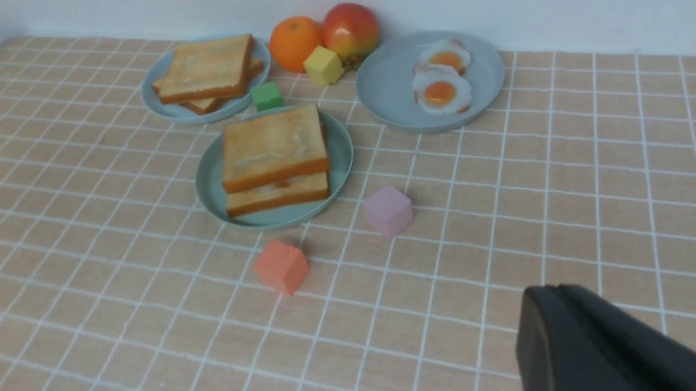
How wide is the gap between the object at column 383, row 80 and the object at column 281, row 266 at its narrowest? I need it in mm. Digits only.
204
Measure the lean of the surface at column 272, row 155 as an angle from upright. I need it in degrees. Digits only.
84
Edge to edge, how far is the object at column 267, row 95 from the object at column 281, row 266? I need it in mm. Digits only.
222
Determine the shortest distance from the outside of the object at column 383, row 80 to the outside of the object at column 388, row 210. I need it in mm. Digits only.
104
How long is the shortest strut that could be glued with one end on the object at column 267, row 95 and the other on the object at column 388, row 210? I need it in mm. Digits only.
211
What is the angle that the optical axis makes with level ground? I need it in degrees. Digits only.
49
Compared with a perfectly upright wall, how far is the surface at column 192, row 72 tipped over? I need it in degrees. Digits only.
87
